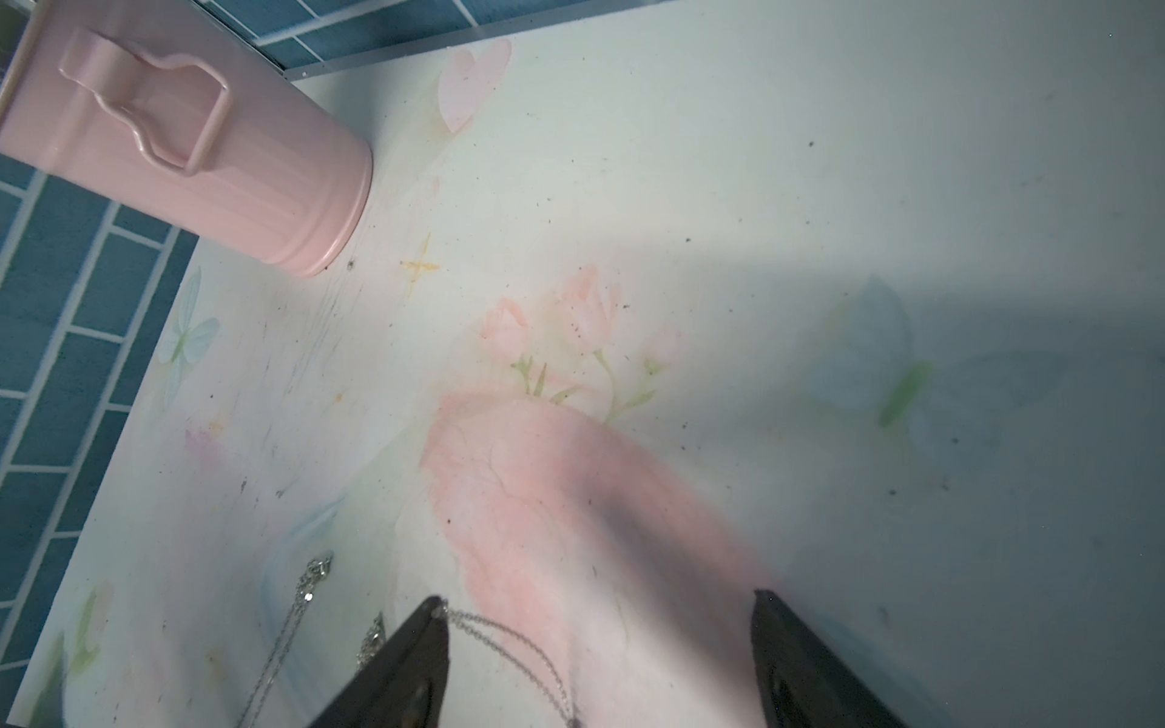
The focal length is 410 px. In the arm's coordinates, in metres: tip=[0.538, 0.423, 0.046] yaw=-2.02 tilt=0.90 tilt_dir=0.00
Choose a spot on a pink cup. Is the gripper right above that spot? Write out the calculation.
Pink cup: pixel (143, 104)
Spot straight below the gripper: (634, 594)
Error right in the picture ≈ -0.159 m
Error up in the picture ≈ 0.162 m
Picture right, in the arm's axes = (cos(yaw), sin(yaw)) = (cos(-2.02), sin(-2.02)) = (-0.434, -0.901)
Picture up, in the arm's axes = (-sin(yaw), cos(yaw)) = (0.901, -0.434)
Move = error right × picture right + error up × picture up = -0.159 × (-0.434, -0.901) + 0.162 × (0.901, -0.434) = (0.215, 0.073) m
New position = tip + move = (0.538, 0.423) + (0.215, 0.073) = (0.753, 0.496) m
Length of the move = √(0.215² + 0.073²) = 0.227 m
Lined up (within 0.02 m)? 0.227 ≥ 0.02, so no
